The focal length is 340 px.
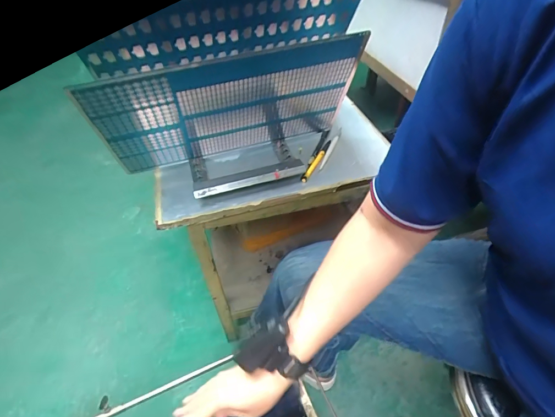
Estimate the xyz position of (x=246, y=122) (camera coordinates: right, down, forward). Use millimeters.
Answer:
(-53, -149, 587)

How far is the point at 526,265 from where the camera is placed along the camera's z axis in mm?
260

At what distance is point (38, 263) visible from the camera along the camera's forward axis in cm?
145.6

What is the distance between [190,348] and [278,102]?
71.9 cm

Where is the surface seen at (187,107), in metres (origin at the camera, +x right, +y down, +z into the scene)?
(-0.134, -0.150, 0.507)

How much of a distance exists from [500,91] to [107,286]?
132.3cm

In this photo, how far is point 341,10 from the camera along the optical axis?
57.2 cm

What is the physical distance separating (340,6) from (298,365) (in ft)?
1.810

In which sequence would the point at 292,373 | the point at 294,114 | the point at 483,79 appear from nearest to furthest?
the point at 483,79 < the point at 292,373 < the point at 294,114

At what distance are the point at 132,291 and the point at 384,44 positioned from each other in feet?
3.371

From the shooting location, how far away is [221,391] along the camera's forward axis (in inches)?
16.64

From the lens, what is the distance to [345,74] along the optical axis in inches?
21.64

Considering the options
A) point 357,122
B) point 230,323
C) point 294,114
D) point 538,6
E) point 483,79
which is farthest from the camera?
point 230,323

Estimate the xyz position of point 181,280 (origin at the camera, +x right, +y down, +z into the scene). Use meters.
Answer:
(-0.304, 0.227, 1.075)

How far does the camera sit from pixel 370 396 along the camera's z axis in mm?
818

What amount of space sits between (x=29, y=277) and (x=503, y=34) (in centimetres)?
166.8

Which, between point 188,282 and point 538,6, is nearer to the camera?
point 538,6

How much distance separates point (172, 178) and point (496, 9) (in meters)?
0.562

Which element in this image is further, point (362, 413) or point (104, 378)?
point (104, 378)

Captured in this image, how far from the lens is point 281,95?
54.6 centimetres

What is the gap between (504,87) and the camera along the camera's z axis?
0.724 feet

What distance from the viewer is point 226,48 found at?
23.07 inches

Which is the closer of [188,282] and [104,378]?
[104,378]
